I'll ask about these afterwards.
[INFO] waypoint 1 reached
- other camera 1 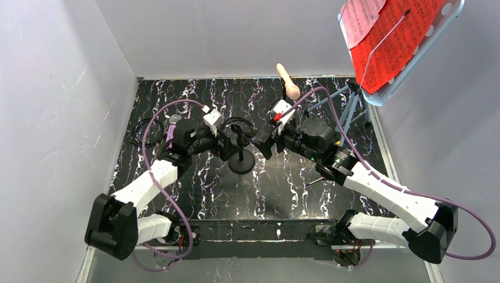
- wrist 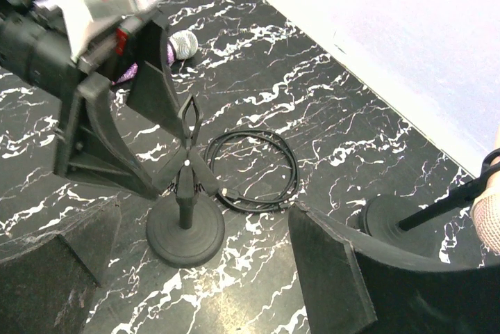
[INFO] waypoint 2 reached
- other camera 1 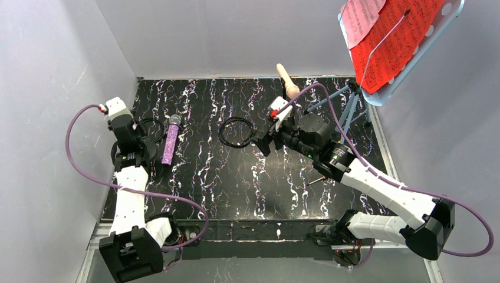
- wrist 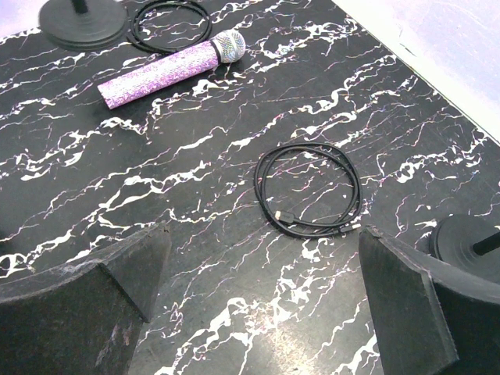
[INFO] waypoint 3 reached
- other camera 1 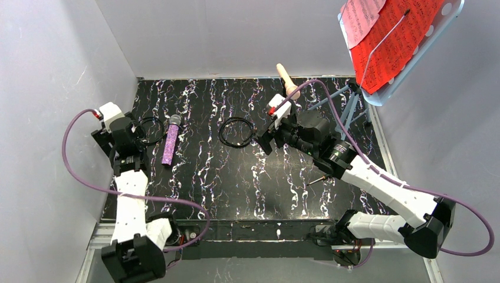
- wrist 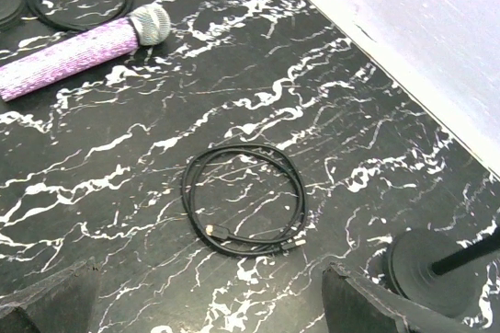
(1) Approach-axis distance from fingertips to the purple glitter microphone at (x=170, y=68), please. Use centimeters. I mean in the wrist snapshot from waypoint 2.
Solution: 39.0
